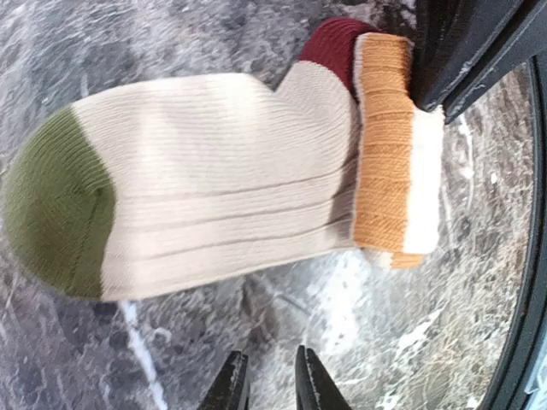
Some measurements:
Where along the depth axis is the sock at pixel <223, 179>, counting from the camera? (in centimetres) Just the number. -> 9.6
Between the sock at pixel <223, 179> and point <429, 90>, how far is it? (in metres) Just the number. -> 0.075
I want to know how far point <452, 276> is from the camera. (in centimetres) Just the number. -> 12.1
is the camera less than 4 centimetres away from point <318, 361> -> Nope.
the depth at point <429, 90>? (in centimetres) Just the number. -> 8.1
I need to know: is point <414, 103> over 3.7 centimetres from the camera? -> Yep.
